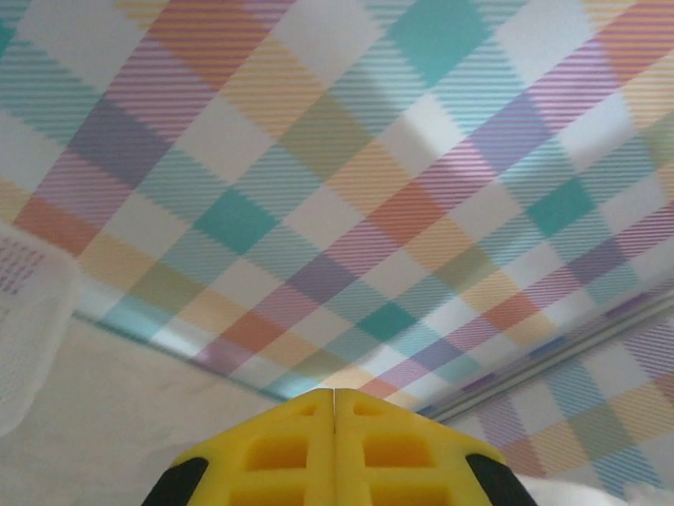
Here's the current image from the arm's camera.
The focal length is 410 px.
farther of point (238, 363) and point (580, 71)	Point (238, 363).
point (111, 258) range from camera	59.7 centimetres.
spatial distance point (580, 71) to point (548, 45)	6.1 centimetres.
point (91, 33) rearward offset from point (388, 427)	33.8 centimetres.
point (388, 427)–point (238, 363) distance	77.0 centimetres.
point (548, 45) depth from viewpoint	47.0 centimetres.
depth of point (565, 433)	83.6 centimetres.
